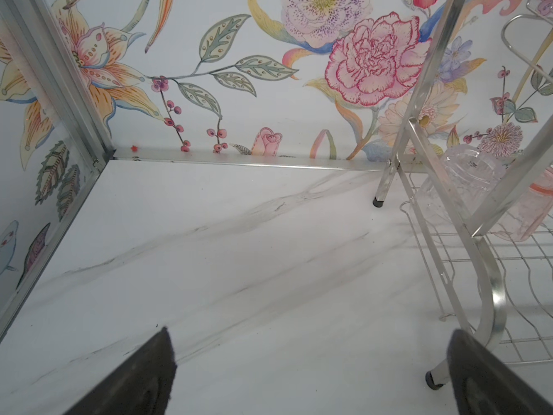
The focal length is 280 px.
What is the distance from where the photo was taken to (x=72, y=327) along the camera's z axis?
0.32m

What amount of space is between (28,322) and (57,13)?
0.34 metres

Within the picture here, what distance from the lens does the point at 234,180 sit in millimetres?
455

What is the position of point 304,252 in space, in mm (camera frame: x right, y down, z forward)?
(39, 56, 379)

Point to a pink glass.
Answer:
(534, 204)

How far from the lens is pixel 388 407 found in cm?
27.6

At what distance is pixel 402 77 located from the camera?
16.30 inches

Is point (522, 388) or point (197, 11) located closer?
point (522, 388)

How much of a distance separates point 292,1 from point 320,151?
0.765 feet

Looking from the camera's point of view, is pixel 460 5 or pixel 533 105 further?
pixel 533 105

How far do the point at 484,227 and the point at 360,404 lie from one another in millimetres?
198

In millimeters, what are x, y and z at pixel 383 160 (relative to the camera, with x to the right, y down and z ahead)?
(212, -87, 526)

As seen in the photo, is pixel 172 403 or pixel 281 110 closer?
pixel 172 403

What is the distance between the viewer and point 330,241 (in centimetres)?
39.0

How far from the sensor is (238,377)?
294mm

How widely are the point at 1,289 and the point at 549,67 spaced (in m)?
0.83

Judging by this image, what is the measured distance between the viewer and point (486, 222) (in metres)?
0.20

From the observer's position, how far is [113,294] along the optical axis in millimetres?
344
